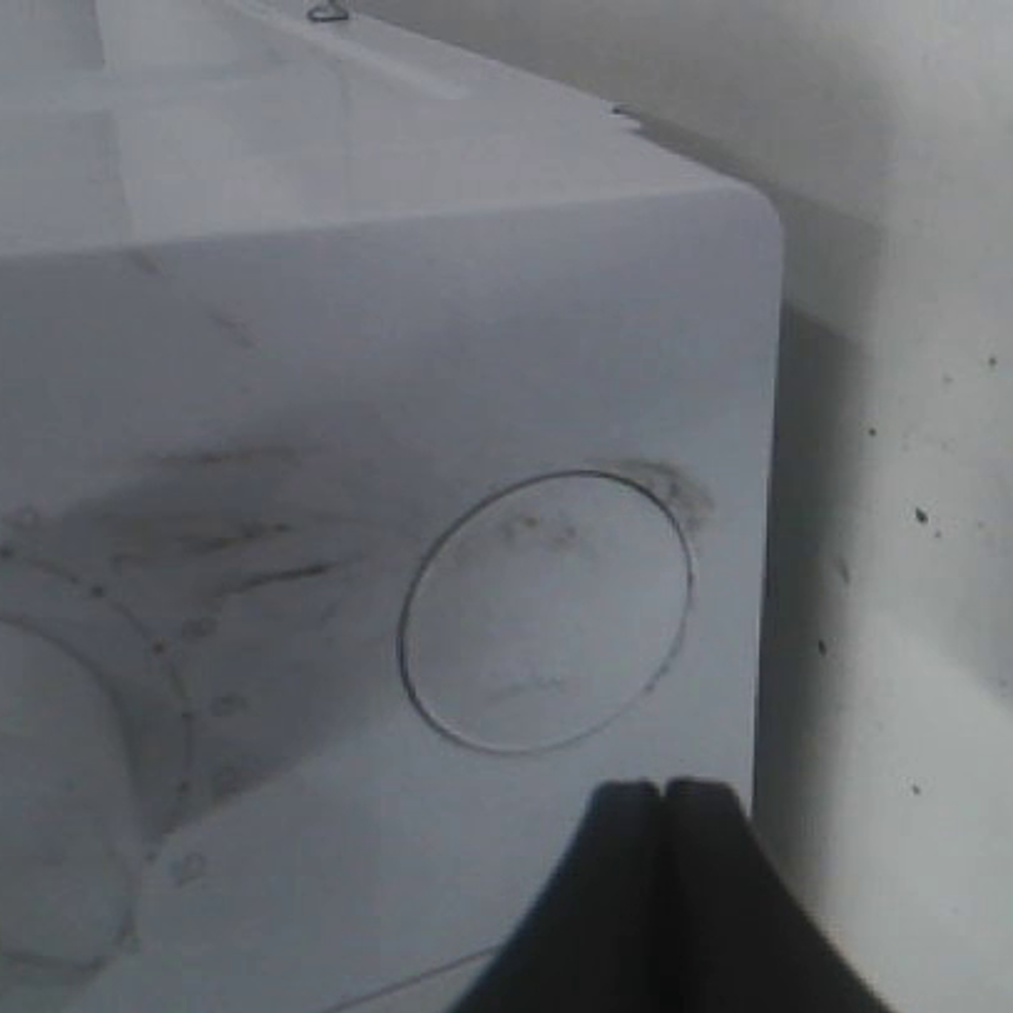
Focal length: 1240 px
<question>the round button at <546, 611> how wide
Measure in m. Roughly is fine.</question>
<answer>0.03 metres</answer>
